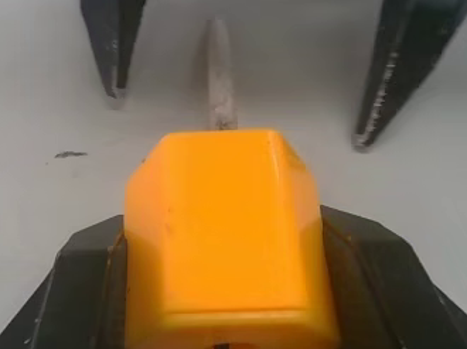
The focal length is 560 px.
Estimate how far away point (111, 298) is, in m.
0.074
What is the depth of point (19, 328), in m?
0.071
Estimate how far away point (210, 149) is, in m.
0.085
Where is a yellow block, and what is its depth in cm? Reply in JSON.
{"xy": [228, 269], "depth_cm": 7.4}
